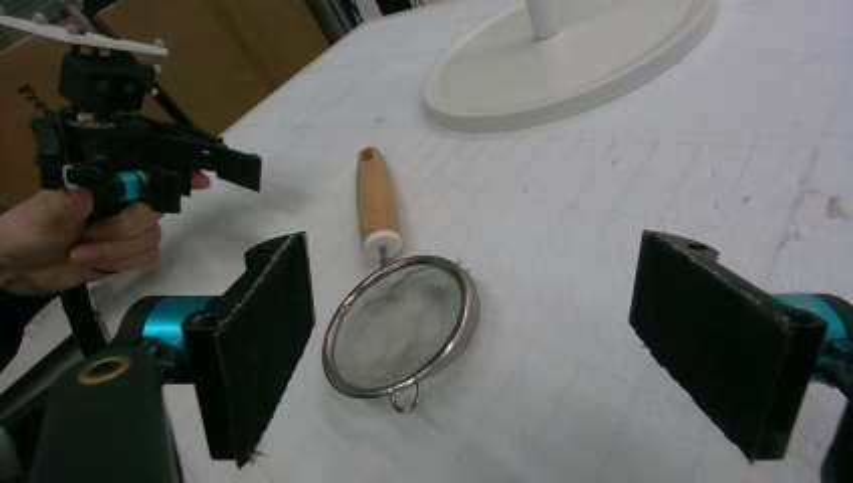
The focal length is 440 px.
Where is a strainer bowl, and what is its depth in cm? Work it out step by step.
Location: (403, 323)
Endpoints: (347, 395), (454, 261)
Span in pixels = √((454 − 347)² + (395 − 261)²) = 171 px
True span ≈ 6.9 cm
Depth = focal length × true span ÷ span in pixels = 440 × 6.9 ÷ 171 = 17.8 cm
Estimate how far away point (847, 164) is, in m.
0.155
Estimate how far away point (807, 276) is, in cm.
13.4
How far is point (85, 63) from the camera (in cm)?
26.5
